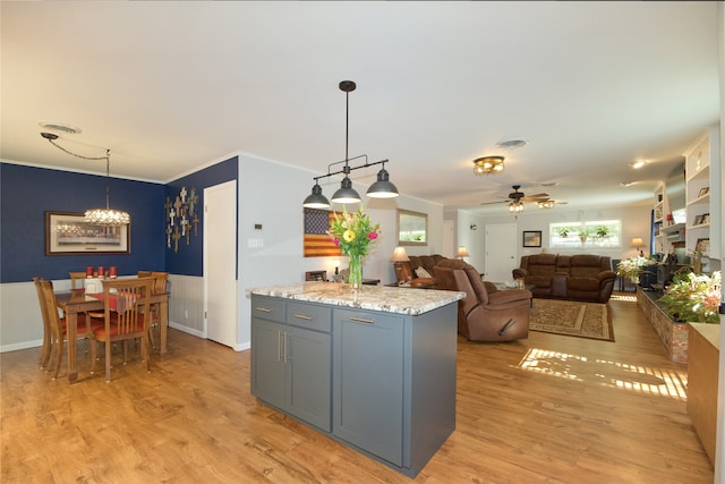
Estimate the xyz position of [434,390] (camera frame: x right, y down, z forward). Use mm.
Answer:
(434, 896, 1940)

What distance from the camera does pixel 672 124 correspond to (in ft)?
9.71

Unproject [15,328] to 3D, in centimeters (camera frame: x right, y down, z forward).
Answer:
(-439, 109, 407)

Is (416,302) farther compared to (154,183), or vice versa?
(154,183)

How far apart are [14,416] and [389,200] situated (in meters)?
5.45

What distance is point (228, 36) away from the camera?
1.73m

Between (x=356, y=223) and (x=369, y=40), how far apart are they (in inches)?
46.3

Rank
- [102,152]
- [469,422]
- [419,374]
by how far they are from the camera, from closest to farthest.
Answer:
[419,374] → [469,422] → [102,152]

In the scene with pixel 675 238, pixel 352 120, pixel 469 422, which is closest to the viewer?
pixel 469 422

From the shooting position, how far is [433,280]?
5.77 meters

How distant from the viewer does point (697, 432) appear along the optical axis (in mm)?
2076

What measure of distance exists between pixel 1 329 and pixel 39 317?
1.11 ft

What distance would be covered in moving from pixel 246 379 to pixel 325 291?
4.90 ft

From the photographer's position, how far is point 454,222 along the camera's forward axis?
9.48 meters

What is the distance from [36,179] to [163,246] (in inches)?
69.4

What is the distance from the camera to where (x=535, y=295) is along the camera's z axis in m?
7.86

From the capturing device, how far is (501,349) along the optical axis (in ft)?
12.7

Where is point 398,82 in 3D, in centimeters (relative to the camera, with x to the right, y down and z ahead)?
(25, -111, 223)

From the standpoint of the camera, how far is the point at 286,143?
3.56 metres

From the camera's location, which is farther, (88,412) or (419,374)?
(88,412)

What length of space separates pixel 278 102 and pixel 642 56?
7.90 feet

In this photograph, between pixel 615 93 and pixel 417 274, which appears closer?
pixel 615 93

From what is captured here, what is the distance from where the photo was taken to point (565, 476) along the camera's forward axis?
175 cm
